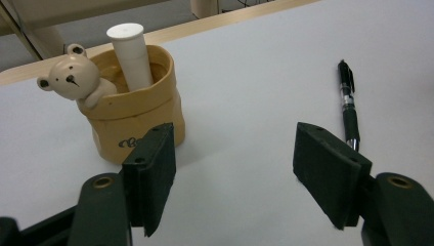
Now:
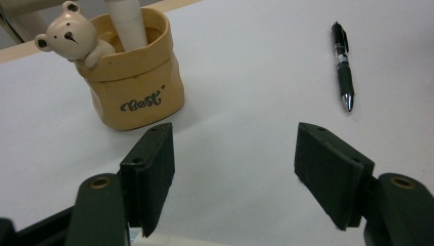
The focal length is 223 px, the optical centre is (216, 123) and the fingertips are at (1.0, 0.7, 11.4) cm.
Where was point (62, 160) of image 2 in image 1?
[56, 193]
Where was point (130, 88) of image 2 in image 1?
[130, 127]
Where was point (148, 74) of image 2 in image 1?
[149, 113]
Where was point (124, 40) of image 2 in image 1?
[128, 77]
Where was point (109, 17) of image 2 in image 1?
[114, 53]
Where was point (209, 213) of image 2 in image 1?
out of view
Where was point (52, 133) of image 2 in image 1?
[49, 162]
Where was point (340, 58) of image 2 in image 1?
[346, 99]
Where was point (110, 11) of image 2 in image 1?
[115, 48]
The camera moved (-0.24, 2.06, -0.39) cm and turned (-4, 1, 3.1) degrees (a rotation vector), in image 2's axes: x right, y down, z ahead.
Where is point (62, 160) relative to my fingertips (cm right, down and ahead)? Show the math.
In image 1: (56, 193)
Lens distortion: small
Without the rotation = (56, 193) rotated by (4, -1, -3.1) degrees = (57, 186)
Parallax in y = 186 - 160 = 26 px
Pixels from centre = 186 - 123 = 63 px
Depth = (focal length · move down - pixels from centre · move ahead) / parallax = (223 · 2.06 - 63 · (-0.39)) / 26 = (459.38 - (-24.57)) / 26 = 483.95 / 26 = 18.6 cm
Right of the camera ≈ -13.0 cm
Down from the camera ≈ 3.1 cm
Offset = (right, down, depth) - fingertips = (-13.0, 3.1, 18.6) - (1.0, 0.7, 11.4) = (-14.0, 2.4, 7.2) cm
Would the fingertips close on that exact spot? no
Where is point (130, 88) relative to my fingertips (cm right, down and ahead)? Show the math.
In image 1: (130, 127)
Lens distortion: small
Without the rotation = (130, 127) rotated by (4, -1, -3.1) degrees = (125, 116)
Parallax in y = 116 - 88 = 28 px
Pixels from centre = 116 - 123 = -7 px
Depth = (focal length · move down - pixels from centre · move ahead) / parallax = (223 · 2.06 - (-7) · (-0.39)) / 28 = (459.38 - 2.73) / 28 = 456.65 / 28 = 16.3 cm
Right of the camera = (x - centre x) · depth / focal length = (130 - 216) · 16.3 / 223 = -6.3 cm
Down from the camera = (y - centre y) · depth / focal length = (88 - 123) · 16.3 / 223 = -2.6 cm
Offset = (right, down, depth) - fingertips = (-6.3, -2.6, 16.3) - (1.0, 0.7, 11.4) = (-7.3, -3.3, 4.9) cm
Would the fingertips close on that exact spot? no
